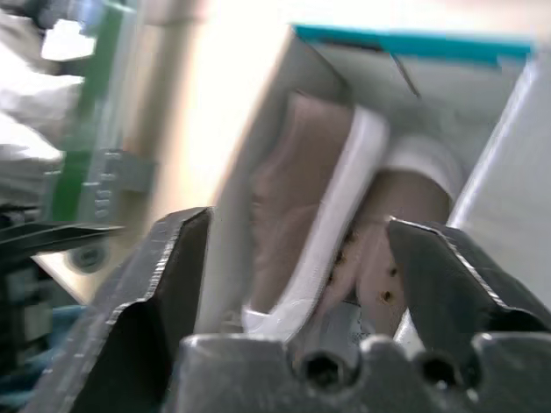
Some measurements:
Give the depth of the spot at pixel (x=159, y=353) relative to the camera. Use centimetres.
6.5 centimetres
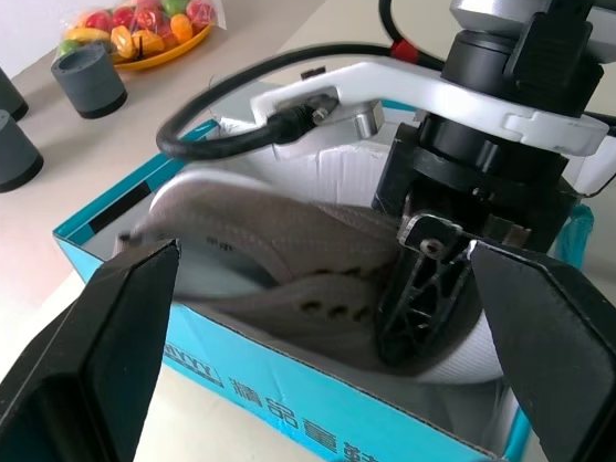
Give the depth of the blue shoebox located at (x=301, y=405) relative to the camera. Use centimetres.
16.4 centimetres
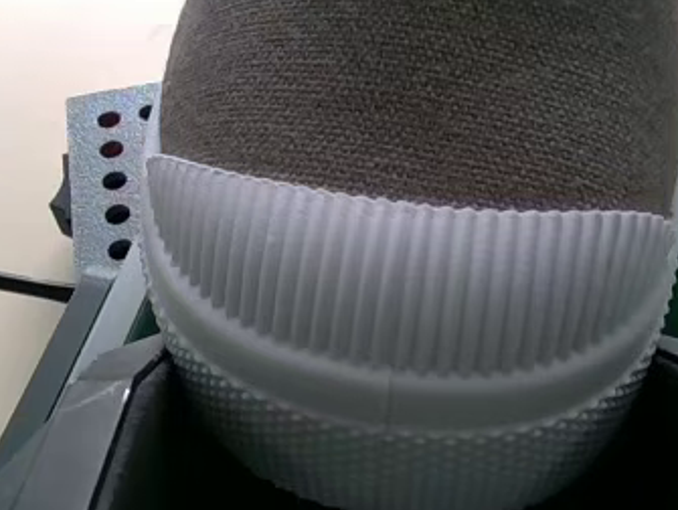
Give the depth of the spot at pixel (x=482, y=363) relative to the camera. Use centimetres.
7.1 centimetres
